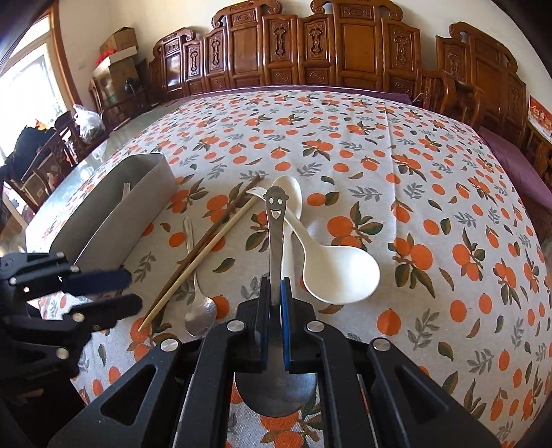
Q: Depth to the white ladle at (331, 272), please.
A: About 15.7 cm from the camera.
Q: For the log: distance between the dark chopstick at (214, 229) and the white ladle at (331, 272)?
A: Around 12.6 cm.
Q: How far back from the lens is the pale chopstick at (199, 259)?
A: Roughly 19.0 cm from the viewpoint.
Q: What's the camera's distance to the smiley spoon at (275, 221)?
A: Around 13.4 cm.
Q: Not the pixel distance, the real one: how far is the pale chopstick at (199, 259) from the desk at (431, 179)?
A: About 30.4 cm apart.
